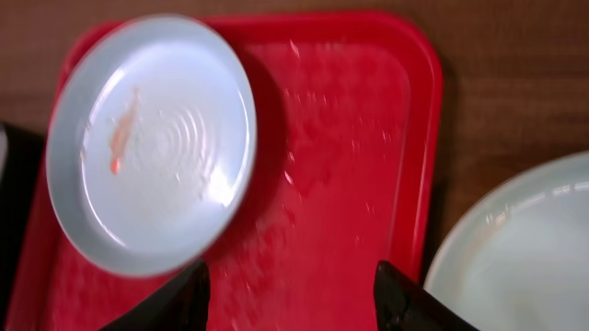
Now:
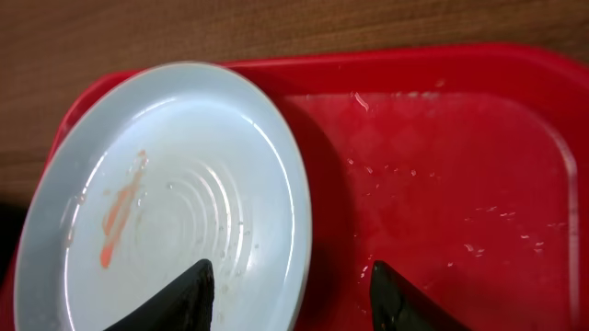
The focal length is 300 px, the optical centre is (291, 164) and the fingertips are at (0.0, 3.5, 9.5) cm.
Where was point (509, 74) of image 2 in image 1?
[382, 33]
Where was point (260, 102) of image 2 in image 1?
[228, 55]
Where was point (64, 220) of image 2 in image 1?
[77, 140]
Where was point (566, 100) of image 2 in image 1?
[410, 52]
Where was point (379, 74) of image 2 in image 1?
[305, 30]
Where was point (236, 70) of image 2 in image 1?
[208, 24]
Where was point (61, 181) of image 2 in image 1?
[70, 111]
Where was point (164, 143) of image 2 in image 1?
[153, 83]
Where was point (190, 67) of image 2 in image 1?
[170, 21]
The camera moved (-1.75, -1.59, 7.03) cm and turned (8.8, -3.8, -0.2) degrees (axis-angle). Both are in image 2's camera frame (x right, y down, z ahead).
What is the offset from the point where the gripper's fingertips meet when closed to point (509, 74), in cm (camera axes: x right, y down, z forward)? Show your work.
Same point in image 1: (382, 33)
Lens distortion: small
With the camera's turn undone = (382, 33) rotated by (-8.8, 3.8, 0.2) degrees = (399, 83)
Parallax in x = 399 - 509 = -110 px
Pixels from centre = 399 - 291 = 108 px
Depth = (focal length * move right - pixels from centre * move ahead) / parallax = (300 * (-1.75) - 108 * 7.03) / (-110) = (-525 - 759.24) / (-110) = -1284.24 / (-110) = 11.7 cm
Right of the camera = (x - centre x) * depth / focal length = (509 - 291) * 11.7 / 300 = 8.5 cm
Down from the camera = (y - centre y) * depth / focal length = (74 - 164) * 11.7 / 300 = -3.5 cm
Offset = (right, down, depth) - fingertips = (8.5, -3.5, 11.7) - (0.0, 3.5, 9.5) = (8.5, -7.0, 2.2) cm
Would closing now pinch that exact spot? no
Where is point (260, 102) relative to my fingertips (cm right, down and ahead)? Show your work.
Same point in image 1: (228, 55)
Lens distortion: small, but there's too little parallax to triangulate reliably
Depth by eye: about 14.3 cm
Right of the camera = (x - centre x) * depth / focal length = (260 - 291) * 14.3 / 300 = -1.5 cm
Down from the camera = (y - centre y) * depth / focal length = (102 - 164) * 14.3 / 300 = -3.0 cm
Offset = (right, down, depth) - fingertips = (-1.5, -3.0, 14.3) - (0.0, 3.5, 9.5) = (-1.5, -6.5, 4.8) cm
Would closing now pinch that exact spot? no
